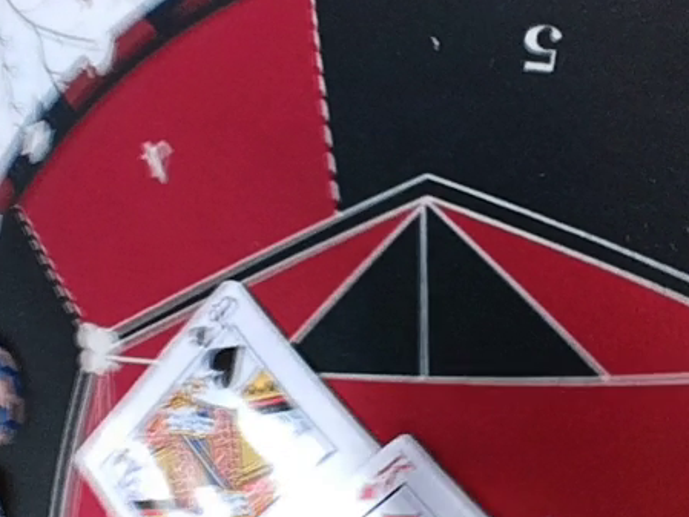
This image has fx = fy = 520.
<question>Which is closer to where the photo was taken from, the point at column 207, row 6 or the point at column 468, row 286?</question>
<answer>the point at column 468, row 286</answer>
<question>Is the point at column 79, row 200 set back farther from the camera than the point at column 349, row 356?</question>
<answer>yes</answer>
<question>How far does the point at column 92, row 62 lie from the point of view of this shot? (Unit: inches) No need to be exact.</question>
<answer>7 in</answer>
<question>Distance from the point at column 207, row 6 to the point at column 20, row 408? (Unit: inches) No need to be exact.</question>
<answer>6 in</answer>
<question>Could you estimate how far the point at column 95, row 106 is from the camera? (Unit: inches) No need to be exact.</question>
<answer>7 in</answer>
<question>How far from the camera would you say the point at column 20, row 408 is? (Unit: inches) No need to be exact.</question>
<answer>6 in</answer>
